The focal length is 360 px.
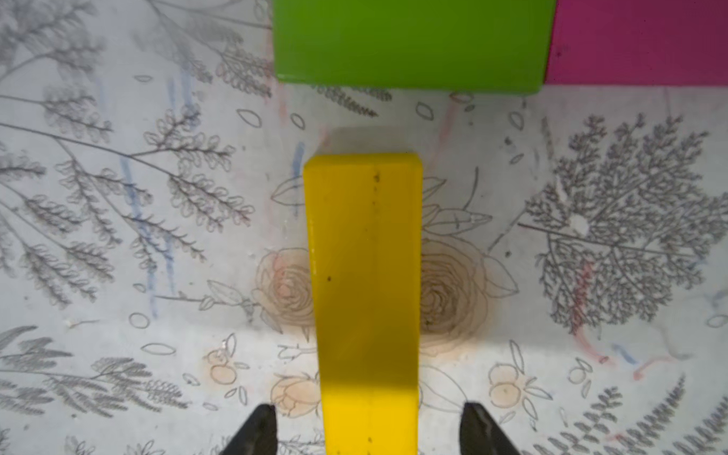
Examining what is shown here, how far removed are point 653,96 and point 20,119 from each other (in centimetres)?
17.3

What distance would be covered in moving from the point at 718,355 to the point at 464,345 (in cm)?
8.3

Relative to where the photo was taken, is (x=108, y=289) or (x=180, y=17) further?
(x=108, y=289)

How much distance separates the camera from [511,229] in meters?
0.106

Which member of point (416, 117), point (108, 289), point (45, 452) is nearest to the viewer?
point (416, 117)

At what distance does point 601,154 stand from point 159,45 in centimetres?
12.2

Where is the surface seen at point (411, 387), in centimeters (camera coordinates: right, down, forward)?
(1.4, 4.3, 10.4)

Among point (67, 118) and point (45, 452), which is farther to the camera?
point (45, 452)

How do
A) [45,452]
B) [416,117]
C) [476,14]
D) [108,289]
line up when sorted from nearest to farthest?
[476,14]
[416,117]
[108,289]
[45,452]

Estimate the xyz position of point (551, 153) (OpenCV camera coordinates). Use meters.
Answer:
(0.052, -0.019, 0.098)

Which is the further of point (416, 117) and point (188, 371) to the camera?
point (188, 371)

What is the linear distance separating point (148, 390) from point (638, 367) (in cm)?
16.9

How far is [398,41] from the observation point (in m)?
0.078

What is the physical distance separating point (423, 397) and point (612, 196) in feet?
0.277

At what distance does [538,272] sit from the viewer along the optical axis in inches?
4.32

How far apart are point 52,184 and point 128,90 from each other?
0.123 feet

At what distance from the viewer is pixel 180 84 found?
0.097 meters

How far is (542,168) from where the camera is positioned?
10.0cm

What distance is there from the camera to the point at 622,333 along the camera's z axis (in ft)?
0.378

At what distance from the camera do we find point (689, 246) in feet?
0.345

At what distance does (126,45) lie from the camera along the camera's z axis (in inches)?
3.72

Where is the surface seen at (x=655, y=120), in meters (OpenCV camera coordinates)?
(0.078, -0.027, 0.095)

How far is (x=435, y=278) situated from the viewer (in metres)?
0.112
